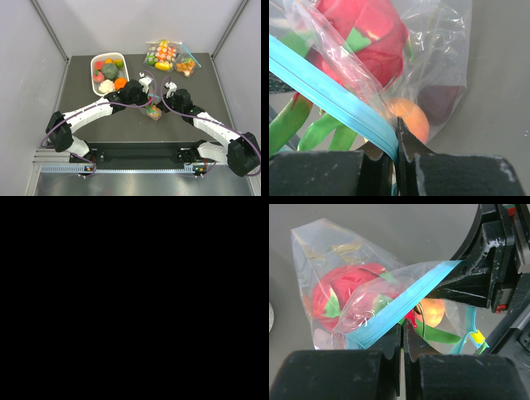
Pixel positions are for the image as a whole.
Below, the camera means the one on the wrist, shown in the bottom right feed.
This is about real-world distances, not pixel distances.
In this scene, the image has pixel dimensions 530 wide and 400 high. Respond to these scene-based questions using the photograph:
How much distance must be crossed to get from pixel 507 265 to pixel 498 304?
0.164 ft

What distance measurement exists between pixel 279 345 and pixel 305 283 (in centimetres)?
11.9

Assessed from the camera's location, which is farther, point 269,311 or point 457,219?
point 457,219

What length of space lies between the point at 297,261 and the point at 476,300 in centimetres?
30.9

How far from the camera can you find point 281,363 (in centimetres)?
27.8

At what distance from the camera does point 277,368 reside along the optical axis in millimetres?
276

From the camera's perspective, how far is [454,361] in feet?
0.107

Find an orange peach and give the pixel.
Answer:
(432, 310)

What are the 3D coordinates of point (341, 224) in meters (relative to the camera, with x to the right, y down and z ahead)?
(-0.117, -0.152, 0.310)

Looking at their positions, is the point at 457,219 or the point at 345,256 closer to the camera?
the point at 345,256

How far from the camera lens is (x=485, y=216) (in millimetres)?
121

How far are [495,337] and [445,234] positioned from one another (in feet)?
0.827

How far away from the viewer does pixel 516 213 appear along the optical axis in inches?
4.44

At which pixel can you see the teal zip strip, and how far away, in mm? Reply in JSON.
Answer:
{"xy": [404, 302], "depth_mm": 131}

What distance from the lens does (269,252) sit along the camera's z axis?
287 millimetres

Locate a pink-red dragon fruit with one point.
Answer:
(346, 285)

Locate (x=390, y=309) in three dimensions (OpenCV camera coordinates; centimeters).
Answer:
(-0.9, 0.5, 12.8)

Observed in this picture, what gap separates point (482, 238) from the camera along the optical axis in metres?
0.123

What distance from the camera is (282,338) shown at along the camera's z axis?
11.05 inches

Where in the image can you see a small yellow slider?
(477,337)

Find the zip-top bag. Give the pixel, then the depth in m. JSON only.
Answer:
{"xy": [330, 253], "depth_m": 0.300}

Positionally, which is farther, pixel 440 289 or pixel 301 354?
pixel 440 289
